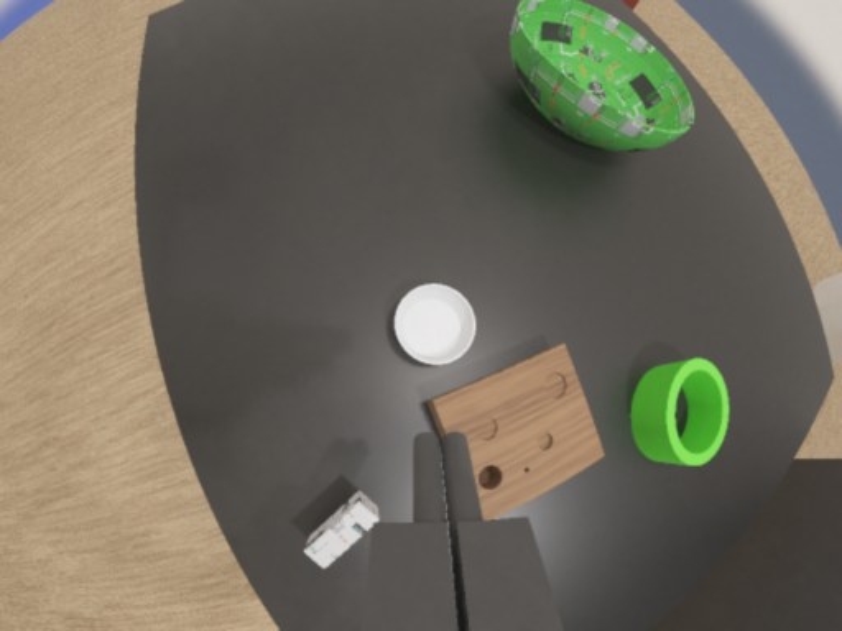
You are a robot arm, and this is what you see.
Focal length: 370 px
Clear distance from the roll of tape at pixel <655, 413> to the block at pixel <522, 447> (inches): 2
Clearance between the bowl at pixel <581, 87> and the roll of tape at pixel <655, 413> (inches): 8
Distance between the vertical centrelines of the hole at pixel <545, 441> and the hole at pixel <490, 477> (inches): 2
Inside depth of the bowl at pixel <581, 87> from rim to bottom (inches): 4
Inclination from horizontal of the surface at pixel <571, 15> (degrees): 81
